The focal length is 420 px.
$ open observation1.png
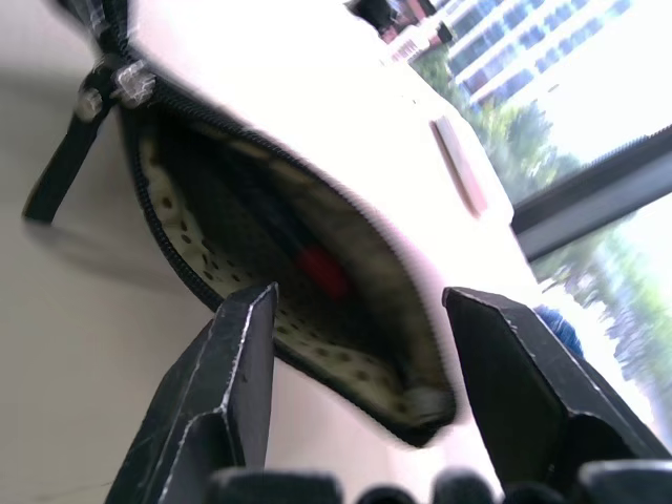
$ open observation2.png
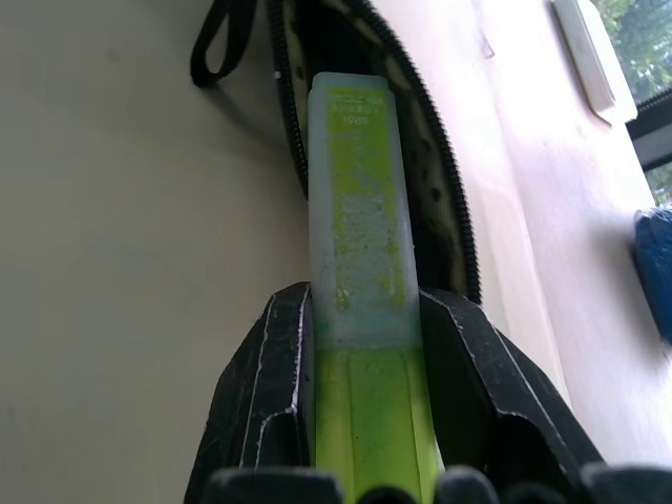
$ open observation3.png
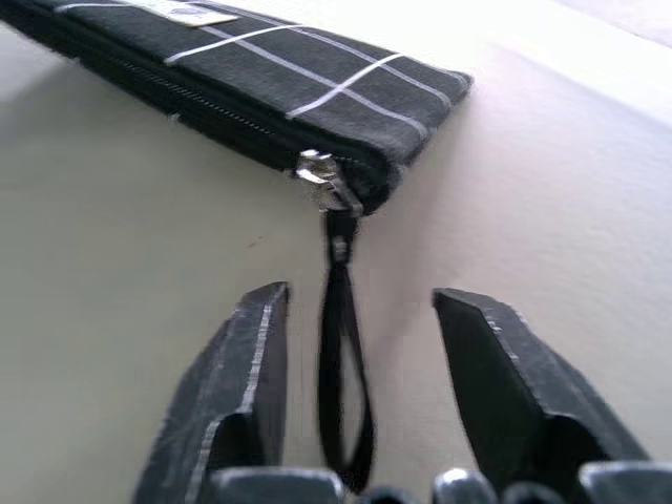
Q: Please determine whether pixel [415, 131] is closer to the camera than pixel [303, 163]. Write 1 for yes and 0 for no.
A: 0
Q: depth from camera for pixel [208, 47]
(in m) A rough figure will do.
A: 0.13m
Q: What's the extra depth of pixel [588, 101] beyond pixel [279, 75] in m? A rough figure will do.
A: 0.07m
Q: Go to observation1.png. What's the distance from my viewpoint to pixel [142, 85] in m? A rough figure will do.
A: 0.11m
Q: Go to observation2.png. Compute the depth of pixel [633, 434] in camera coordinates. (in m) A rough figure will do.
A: 0.26m
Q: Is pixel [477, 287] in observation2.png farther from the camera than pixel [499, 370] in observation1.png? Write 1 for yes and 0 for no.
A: 1
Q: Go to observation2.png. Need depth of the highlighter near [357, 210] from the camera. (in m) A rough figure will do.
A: 0.10m
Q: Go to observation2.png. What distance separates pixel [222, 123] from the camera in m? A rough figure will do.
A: 0.15m
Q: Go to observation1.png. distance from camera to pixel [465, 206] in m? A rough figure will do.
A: 0.54m
